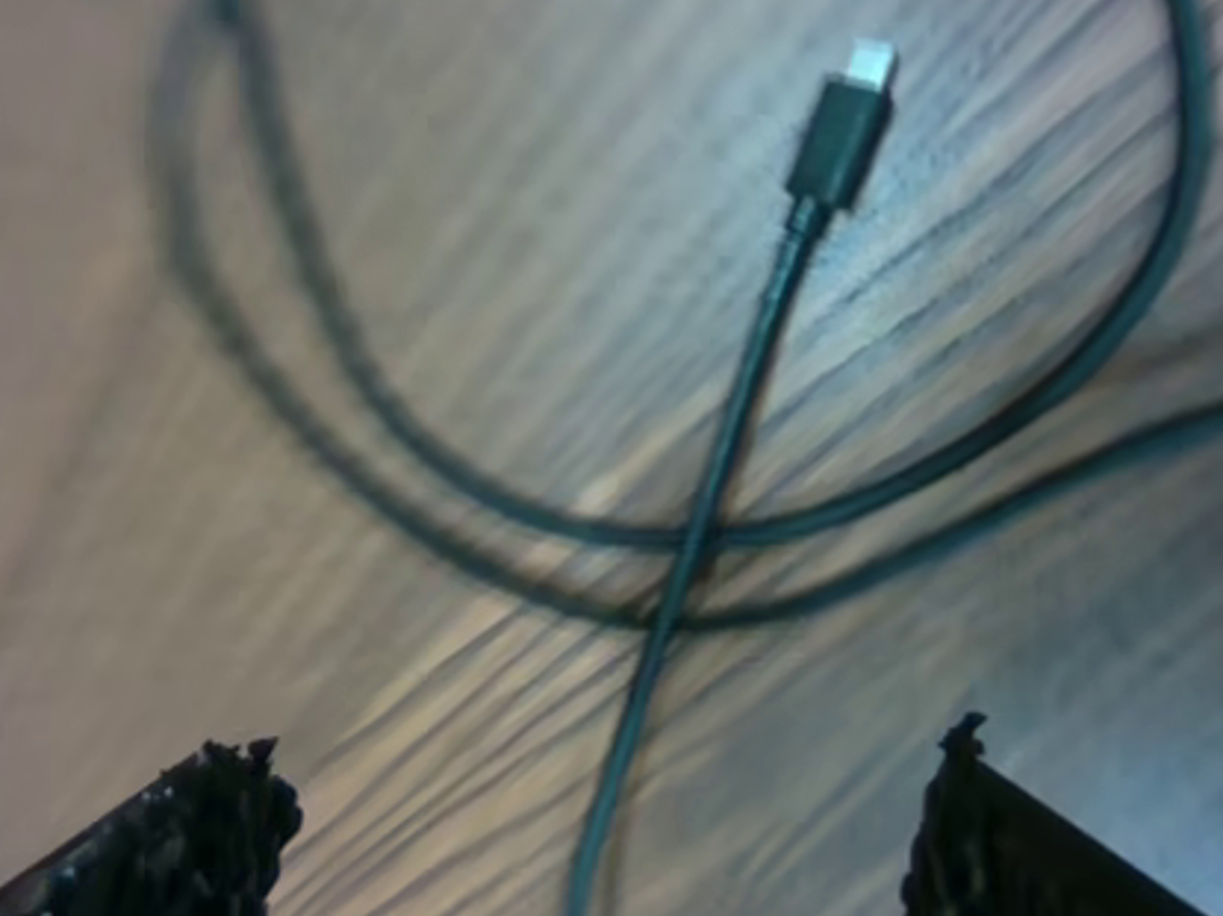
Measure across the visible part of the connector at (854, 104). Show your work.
True span ~ 3.0 cm
Edge pixels: (813, 210), (878, 43)
Apparent span = sqrt((878 - 813)**2 + (210 - 43)**2) = 179 px
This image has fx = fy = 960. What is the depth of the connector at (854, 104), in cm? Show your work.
Distance = focal length * true span / apparent span = 960 * 3.0 / 179 = 16.1 cm
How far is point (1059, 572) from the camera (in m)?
0.163
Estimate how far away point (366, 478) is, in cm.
20.7
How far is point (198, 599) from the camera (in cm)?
22.8
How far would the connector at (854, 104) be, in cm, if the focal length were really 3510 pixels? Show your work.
Distance = focal length * true span / apparent span = 3510 * 3.0 / 179 = 58.8 cm
